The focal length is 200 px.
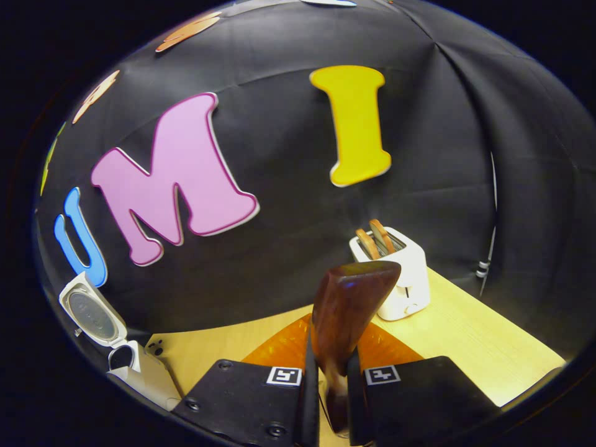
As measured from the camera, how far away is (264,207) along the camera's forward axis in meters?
0.391

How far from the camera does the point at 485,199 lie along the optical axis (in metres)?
0.367

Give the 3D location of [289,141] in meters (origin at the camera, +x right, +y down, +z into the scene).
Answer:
(-0.020, -0.175, 0.346)

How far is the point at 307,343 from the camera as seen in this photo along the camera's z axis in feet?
0.303

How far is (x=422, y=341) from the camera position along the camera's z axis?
0.848 feet

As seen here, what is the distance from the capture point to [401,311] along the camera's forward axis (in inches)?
12.95

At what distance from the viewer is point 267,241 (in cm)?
42.4

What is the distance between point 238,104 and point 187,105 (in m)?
0.105

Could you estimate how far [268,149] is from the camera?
345mm

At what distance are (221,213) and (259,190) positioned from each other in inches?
3.52

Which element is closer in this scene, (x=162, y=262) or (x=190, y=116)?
(x=190, y=116)

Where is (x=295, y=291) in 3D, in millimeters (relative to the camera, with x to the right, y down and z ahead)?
(-11, 202, 497)

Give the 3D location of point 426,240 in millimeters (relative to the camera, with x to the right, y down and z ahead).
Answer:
(358, 53, 473)

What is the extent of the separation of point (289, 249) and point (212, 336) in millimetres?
437

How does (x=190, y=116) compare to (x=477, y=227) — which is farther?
(x=477, y=227)

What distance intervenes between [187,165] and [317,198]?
27.4 cm

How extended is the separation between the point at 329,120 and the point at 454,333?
53.6cm

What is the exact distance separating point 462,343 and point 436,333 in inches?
2.60

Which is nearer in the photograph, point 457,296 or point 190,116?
point 190,116

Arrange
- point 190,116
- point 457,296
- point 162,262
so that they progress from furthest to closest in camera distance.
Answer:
point 162,262, point 457,296, point 190,116

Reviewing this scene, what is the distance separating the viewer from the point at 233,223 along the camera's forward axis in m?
0.383

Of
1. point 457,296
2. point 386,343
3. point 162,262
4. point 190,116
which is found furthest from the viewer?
point 162,262

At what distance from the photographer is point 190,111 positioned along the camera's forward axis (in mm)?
276
